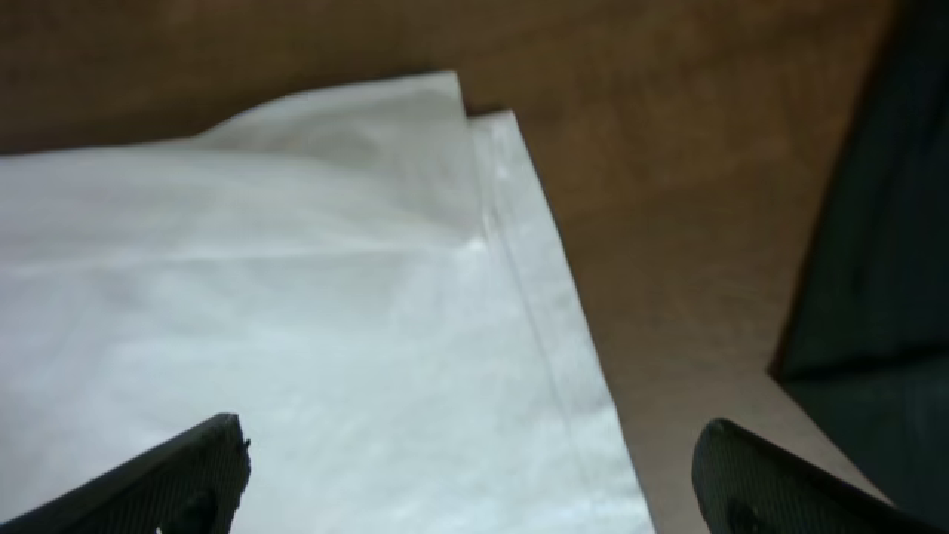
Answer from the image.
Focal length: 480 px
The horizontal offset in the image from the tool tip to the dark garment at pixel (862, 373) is 6 inches right.
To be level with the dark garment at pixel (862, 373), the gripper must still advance 3 inches.
